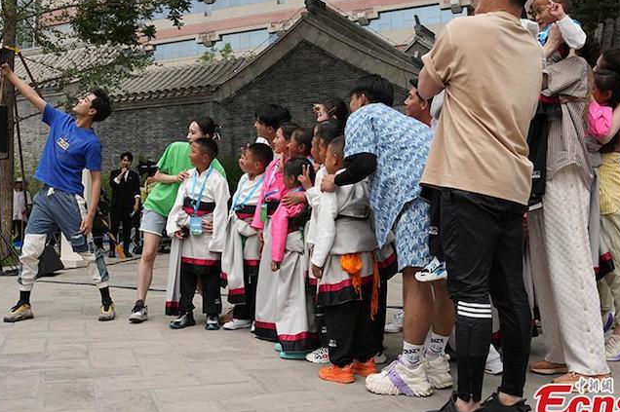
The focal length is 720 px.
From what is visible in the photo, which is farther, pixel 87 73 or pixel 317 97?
pixel 317 97

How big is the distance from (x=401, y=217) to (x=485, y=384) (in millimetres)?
1083

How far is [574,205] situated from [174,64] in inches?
1758

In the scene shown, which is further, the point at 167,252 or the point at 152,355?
the point at 167,252

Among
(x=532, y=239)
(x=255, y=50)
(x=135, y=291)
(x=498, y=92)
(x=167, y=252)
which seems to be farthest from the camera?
(x=255, y=50)

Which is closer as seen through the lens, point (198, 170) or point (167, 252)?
point (198, 170)

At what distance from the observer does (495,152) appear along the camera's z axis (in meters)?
3.14

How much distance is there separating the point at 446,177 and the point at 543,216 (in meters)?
1.11

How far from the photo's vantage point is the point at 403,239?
3.91 metres

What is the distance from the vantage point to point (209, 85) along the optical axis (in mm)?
15917

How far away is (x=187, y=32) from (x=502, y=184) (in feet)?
151

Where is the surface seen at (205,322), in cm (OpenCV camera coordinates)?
(-89, 99, 616)

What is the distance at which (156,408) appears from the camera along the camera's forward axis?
358 centimetres

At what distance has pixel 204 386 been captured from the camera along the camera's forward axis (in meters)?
4.02

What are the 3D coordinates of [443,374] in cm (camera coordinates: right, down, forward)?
(74, 94, 404)

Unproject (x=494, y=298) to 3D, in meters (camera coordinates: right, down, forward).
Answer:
(0.85, 0.43, 3.35)

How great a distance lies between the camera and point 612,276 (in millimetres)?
4590

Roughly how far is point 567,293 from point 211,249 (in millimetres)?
2857

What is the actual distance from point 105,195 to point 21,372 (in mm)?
11044

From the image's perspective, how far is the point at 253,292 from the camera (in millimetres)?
5885

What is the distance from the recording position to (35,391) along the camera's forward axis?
153 inches

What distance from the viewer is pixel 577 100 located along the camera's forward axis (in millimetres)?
3986

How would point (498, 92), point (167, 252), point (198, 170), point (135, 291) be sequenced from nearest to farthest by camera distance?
1. point (498, 92)
2. point (198, 170)
3. point (135, 291)
4. point (167, 252)
